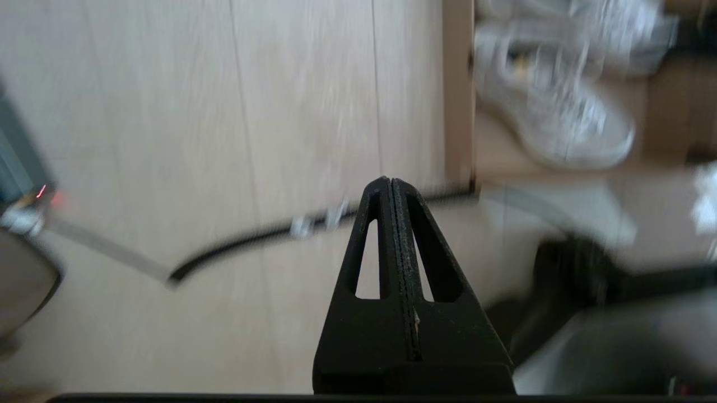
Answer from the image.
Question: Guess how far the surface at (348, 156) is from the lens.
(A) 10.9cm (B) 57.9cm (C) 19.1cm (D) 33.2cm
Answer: (B)

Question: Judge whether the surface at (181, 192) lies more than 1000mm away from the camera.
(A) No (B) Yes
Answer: (A)

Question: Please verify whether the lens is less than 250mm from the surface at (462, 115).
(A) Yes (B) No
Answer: (B)

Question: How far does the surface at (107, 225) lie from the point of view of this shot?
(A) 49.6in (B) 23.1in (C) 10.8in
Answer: (B)

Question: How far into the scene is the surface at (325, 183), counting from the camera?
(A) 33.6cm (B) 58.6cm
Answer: (B)

